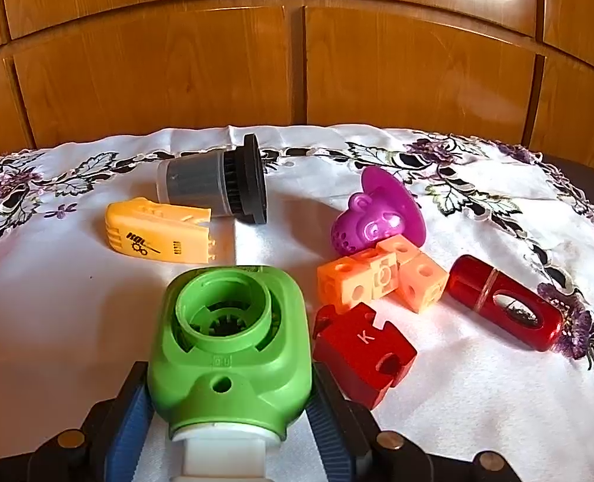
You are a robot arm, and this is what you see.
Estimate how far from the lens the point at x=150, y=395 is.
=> 93 millimetres, roughly.
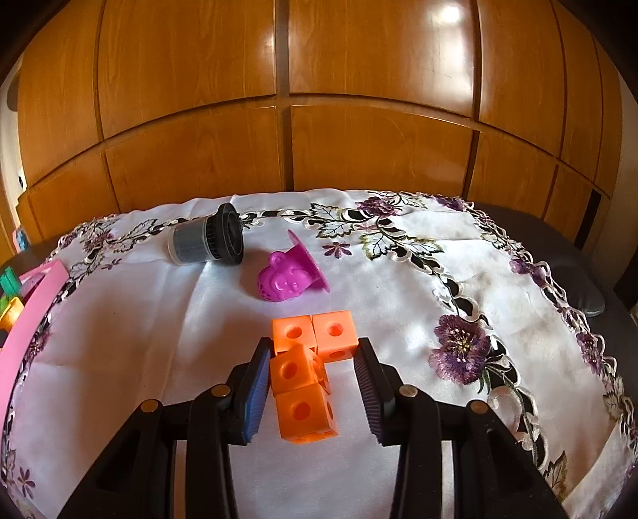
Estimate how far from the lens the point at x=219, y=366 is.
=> 139 millimetres, roughly.
